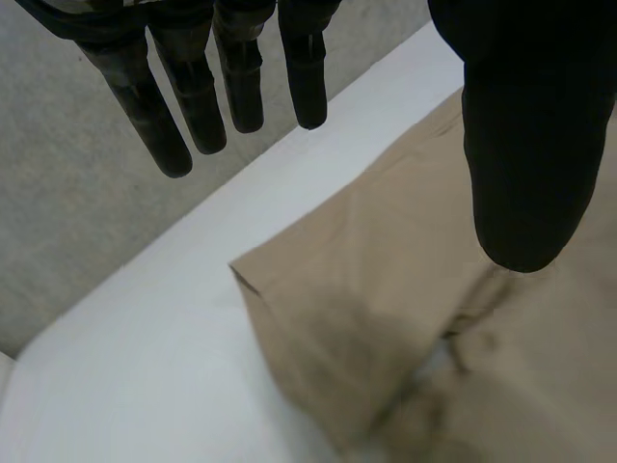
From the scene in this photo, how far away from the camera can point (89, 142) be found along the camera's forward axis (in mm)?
651

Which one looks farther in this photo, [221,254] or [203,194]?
[203,194]

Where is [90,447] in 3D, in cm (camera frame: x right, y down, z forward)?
(-21.6, 20.9, 36.9)

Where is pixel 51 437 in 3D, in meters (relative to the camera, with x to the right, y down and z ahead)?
(-0.287, 0.226, 0.418)

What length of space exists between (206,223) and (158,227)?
0.413 feet

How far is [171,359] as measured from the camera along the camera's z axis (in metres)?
0.41

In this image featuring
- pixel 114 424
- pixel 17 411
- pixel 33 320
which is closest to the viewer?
pixel 114 424

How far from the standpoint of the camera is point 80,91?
62.6cm

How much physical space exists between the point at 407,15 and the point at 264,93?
0.42 meters

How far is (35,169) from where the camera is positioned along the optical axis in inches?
24.53

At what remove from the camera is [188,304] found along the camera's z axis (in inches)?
19.55

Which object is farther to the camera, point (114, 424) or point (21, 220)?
point (21, 220)

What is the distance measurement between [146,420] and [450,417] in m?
0.28

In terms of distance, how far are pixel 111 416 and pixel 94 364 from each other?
0.13 m

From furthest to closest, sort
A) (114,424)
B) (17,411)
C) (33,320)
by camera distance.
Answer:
(33,320)
(17,411)
(114,424)

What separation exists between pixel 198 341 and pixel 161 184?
0.41 metres

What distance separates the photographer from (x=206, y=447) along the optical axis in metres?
0.29

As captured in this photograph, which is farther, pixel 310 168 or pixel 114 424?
pixel 310 168

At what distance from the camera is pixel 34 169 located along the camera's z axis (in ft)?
2.04

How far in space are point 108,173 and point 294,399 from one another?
0.58 metres

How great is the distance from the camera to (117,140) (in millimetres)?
672

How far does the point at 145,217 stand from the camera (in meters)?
0.73

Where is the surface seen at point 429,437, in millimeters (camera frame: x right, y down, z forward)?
(69, 117, 217)
